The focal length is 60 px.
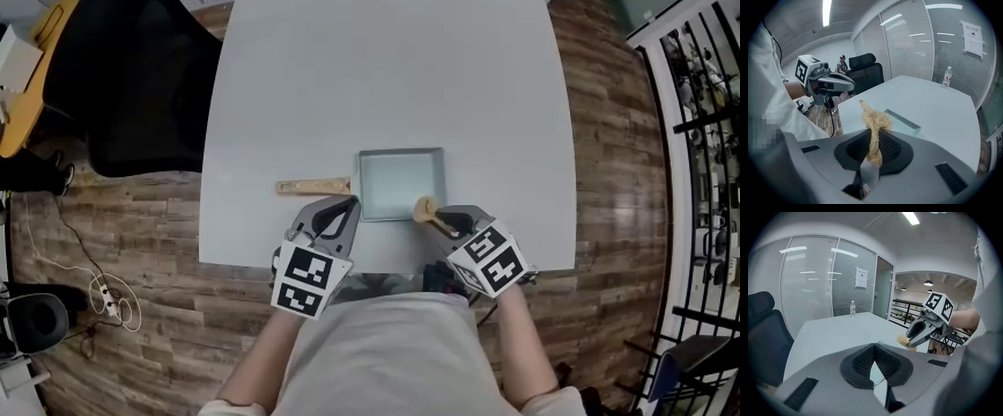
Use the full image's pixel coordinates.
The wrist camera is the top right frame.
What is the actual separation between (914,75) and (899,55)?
1.709ft

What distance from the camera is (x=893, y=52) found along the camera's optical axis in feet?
3.506

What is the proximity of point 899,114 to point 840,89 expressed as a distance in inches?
10.47

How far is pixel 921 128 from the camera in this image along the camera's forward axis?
19.4 centimetres

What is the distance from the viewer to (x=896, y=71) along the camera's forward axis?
1.293 meters

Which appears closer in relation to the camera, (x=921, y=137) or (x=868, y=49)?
(x=921, y=137)

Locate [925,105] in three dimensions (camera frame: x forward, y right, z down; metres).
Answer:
(0.279, 0.271, 0.023)

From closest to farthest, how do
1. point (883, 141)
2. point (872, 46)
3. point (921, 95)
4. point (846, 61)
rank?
point (883, 141), point (921, 95), point (872, 46), point (846, 61)

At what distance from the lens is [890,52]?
44.67 inches

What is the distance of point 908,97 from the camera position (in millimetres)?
366

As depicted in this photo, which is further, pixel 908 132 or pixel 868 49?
pixel 868 49

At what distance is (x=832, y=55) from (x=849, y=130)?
3.101 m

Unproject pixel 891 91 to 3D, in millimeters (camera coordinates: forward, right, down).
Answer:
(468, 124, -80)

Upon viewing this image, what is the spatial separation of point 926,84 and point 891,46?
116.0cm

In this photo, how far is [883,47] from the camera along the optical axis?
1161 mm

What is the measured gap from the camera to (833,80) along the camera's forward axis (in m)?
0.129

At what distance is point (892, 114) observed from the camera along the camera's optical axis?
0.897ft
